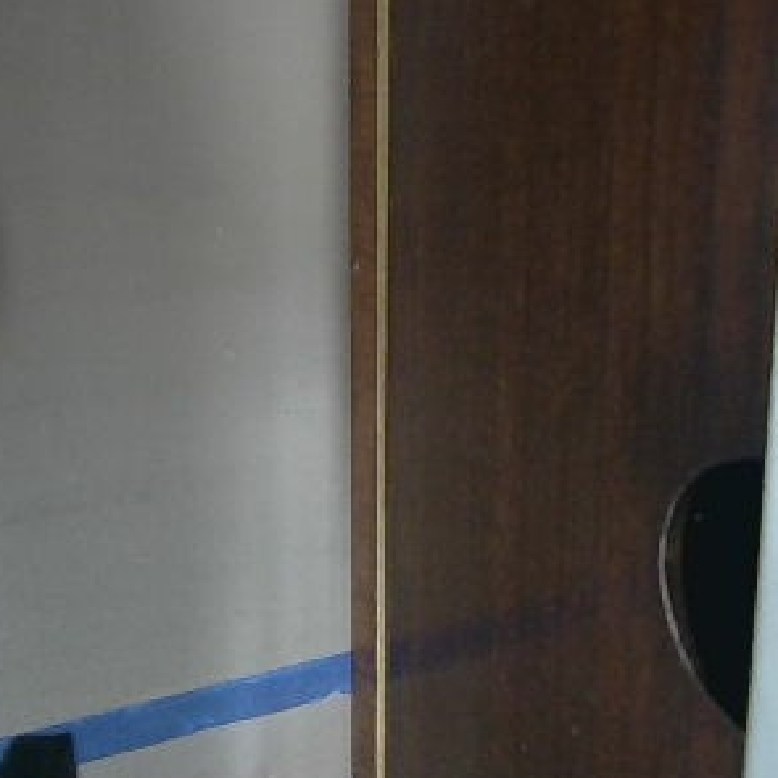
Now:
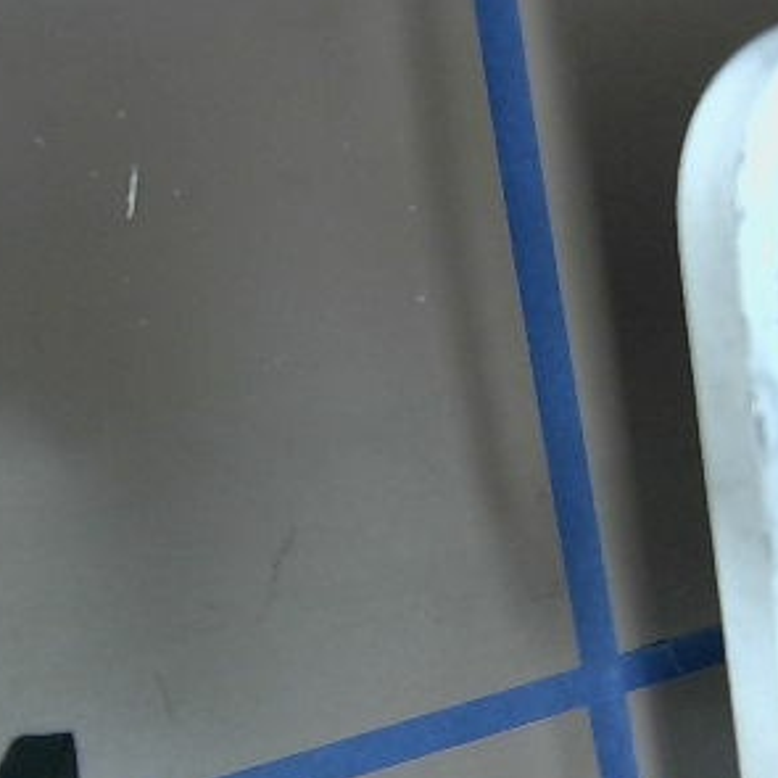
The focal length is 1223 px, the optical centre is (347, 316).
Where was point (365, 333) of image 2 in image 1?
out of view
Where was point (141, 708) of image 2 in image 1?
out of view
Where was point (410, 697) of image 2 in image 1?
out of view
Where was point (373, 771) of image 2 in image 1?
out of view
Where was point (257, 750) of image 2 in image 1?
out of view
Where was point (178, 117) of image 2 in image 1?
out of view
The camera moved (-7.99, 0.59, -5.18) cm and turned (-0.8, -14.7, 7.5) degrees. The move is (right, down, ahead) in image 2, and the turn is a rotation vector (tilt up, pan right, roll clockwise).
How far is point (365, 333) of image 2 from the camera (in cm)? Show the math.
Match in image 1: out of view, so can't triangulate
Estimated depth ~ 26.2 cm
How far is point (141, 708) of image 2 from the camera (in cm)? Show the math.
Match in image 1: out of view, so can't triangulate
Estimated depth ~ 26.1 cm
